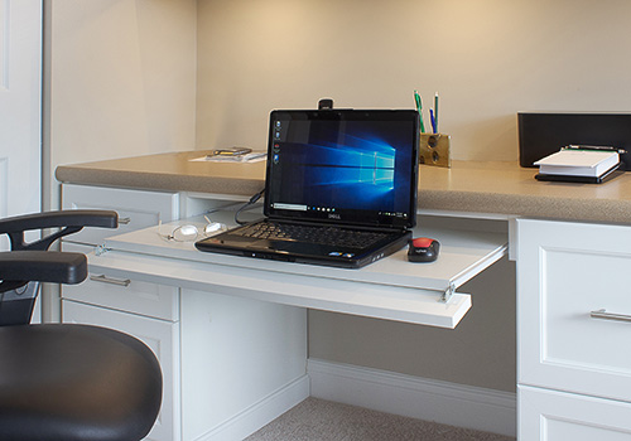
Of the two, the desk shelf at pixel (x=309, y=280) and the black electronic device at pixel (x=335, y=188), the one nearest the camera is the desk shelf.
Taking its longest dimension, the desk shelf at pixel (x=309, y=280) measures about 81 cm.
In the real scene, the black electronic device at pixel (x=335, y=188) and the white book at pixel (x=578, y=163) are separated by 56 cm, point to point.
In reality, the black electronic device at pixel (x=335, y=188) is 41 cm wide.
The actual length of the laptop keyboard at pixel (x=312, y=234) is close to 34 cm.
